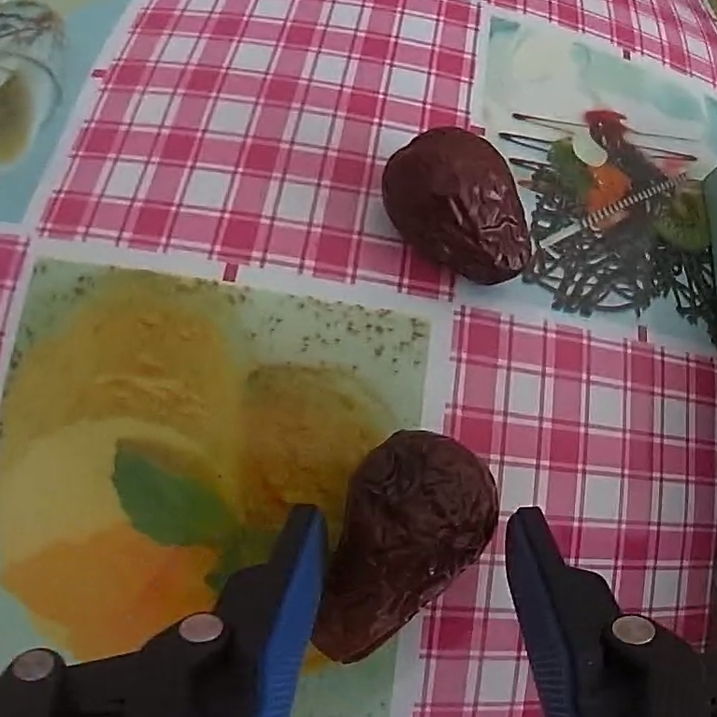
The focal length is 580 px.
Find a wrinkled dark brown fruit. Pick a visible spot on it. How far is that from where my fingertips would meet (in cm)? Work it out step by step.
Where the fingertips would meet: pixel (409, 518), depth: about 13.1 cm
Wrinkled dark brown fruit: pixel (407, 543), depth: about 11.3 cm
Ahead = object depth - fingertip depth = 11.3 - 13.1 = -1.8 cm
Right of the fingertips: about 0.0 cm
Down from the fingertips: about 0.1 cm
Total distance = sqrt(ahead^2 + right^2 + down^2) = sqrt((-1.8)^2 + 0.0^2 + 0.1^2) = 1.8 cm
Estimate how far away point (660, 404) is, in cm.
16.2
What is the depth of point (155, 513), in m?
0.13
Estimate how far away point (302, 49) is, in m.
0.17
